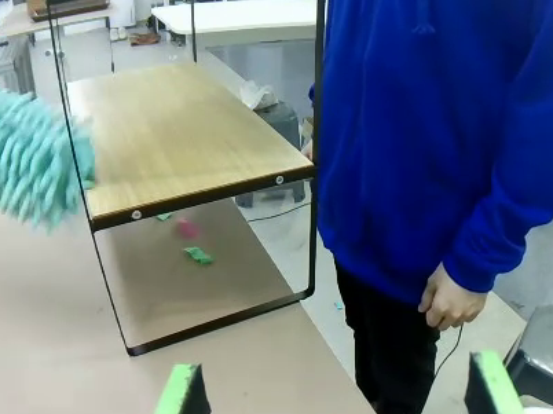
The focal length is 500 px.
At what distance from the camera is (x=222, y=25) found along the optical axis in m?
1.784

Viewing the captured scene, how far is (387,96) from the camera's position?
527 mm

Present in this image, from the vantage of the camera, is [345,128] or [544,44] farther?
[345,128]

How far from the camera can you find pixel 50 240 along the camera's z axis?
0.629 m

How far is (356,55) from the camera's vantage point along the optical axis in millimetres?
573

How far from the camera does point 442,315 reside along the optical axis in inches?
22.18

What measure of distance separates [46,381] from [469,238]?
469 mm

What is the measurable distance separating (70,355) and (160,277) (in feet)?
0.480

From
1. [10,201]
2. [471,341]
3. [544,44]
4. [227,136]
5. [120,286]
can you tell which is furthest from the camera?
[471,341]

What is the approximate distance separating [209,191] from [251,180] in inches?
1.49

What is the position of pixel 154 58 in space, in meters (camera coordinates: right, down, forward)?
(-1.168, -1.410, 4.483)

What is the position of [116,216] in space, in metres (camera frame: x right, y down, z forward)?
(-0.130, 0.007, 0.389)

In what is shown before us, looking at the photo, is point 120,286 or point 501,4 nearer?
point 501,4

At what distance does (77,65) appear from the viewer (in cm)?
400.2

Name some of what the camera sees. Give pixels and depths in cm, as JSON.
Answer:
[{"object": "shelf", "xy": [171, 132], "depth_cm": 51.4}, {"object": "blue hoodie", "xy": [482, 77], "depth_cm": 44.9}]

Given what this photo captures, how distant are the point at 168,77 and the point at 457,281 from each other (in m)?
0.472

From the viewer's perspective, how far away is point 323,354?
467 millimetres

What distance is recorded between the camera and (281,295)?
1.771 ft
